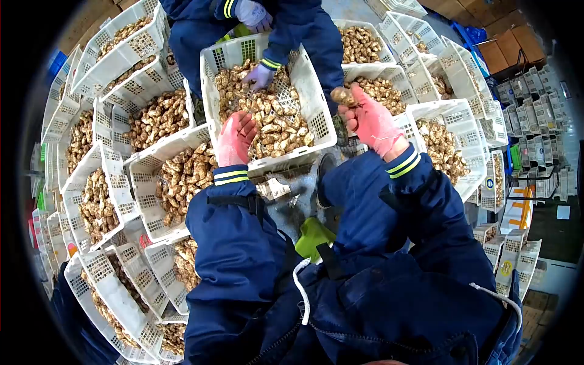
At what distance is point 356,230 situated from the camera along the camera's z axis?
1.493ft

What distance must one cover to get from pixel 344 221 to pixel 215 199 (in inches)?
13.54

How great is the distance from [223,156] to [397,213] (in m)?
0.36

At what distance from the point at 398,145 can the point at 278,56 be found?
0.47 metres

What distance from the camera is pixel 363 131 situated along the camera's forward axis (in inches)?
13.13

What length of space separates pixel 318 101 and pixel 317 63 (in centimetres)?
16.9

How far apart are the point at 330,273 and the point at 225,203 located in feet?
0.78

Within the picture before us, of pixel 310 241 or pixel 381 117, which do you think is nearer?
pixel 381 117

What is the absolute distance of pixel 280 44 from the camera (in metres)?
0.46

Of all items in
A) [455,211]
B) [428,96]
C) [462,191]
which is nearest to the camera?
[455,211]

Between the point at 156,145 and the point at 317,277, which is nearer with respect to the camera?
the point at 317,277

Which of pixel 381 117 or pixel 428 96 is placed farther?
pixel 428 96

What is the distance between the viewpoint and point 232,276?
0.792 feet

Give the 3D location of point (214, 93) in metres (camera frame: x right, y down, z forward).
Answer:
(-0.315, -0.306, 0.537)

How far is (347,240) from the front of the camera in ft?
1.53

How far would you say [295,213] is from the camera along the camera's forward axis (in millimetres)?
841

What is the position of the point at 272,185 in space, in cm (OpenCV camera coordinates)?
(-14.4, 1.1, 81.3)

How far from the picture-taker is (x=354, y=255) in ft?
1.38

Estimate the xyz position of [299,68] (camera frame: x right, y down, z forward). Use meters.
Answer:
(-0.023, -0.407, 0.581)

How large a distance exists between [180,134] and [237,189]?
49.1cm

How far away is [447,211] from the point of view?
10.32 inches

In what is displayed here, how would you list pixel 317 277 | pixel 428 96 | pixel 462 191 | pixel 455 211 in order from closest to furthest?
pixel 455 211 → pixel 317 277 → pixel 462 191 → pixel 428 96

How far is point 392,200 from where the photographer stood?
1.163 ft
